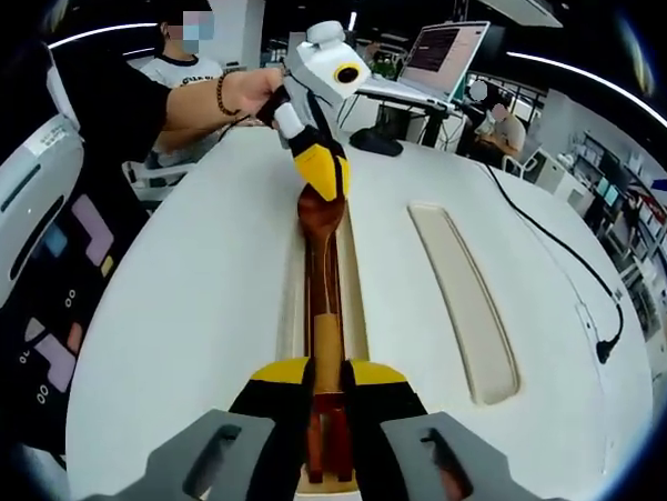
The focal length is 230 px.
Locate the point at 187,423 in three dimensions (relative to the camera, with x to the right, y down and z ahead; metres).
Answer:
(-0.088, 0.104, 0.090)

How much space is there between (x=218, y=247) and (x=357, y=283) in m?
0.127

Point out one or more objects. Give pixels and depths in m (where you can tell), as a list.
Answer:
- wooden spoon [327,334]: 0.127 m
- laptop [440,52]
- white table [189,310]: 0.146 m
- dark mouse [374,143]: 0.389 m
- plug [605,351]
- black cable [556,241]

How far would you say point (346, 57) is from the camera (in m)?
0.173

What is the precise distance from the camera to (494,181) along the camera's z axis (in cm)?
42.5

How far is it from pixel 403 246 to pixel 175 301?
21.0cm

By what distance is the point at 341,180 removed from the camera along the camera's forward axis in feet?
0.685

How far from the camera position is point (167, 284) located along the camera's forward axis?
6.17 inches

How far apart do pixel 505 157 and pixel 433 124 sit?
60.79 inches

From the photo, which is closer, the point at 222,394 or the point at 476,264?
the point at 222,394

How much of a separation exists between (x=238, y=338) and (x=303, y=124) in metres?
0.178

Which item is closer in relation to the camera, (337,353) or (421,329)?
(337,353)

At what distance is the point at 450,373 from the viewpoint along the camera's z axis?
136 millimetres

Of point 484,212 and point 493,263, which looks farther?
point 484,212

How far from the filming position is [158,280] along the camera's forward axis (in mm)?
158

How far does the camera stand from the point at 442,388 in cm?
12.8

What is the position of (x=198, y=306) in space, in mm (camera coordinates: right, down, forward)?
(-101, 41, 150)

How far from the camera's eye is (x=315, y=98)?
0.216m
